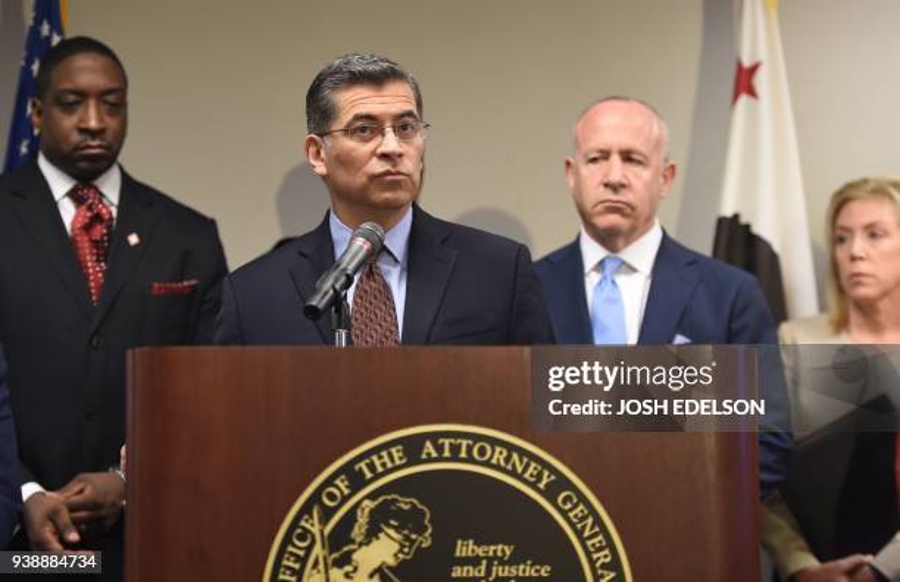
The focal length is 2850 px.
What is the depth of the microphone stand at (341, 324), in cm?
444.5
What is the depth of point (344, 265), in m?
4.407
